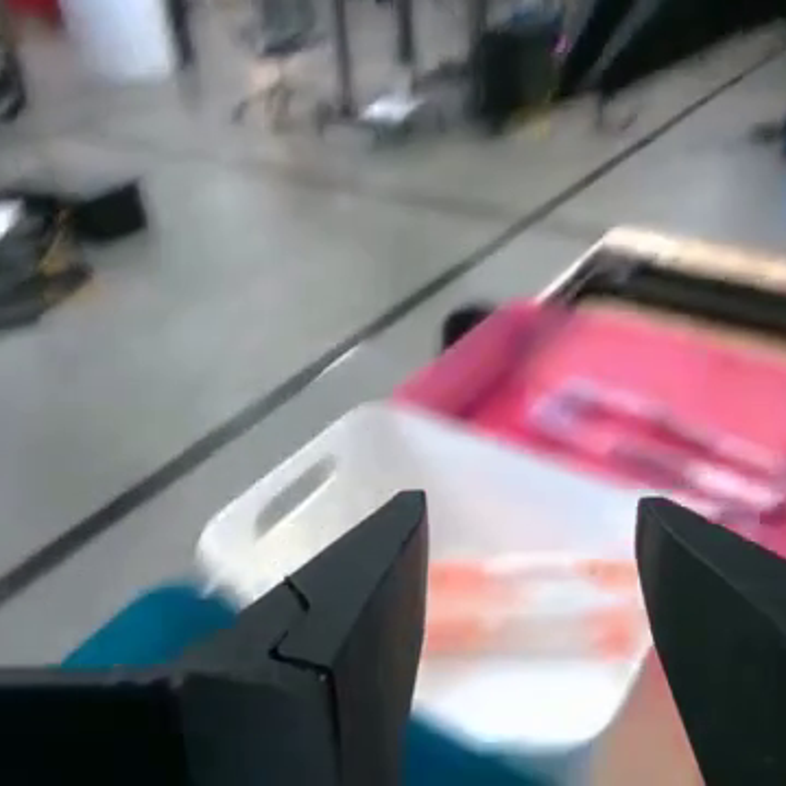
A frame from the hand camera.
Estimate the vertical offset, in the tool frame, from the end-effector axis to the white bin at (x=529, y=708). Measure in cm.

down by 19.3

